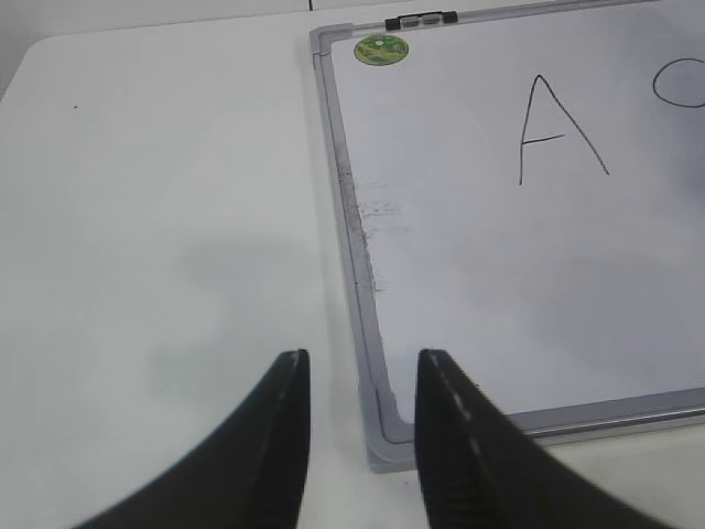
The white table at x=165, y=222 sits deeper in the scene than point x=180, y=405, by 9.5 centimetres.
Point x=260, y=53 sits 56.5 centimetres from the camera.
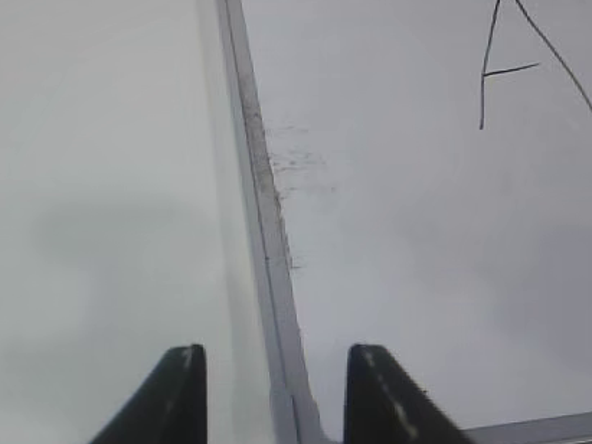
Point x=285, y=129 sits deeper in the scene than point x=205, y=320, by 7.5 centimetres.
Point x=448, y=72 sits 45.9 centimetres from the camera.
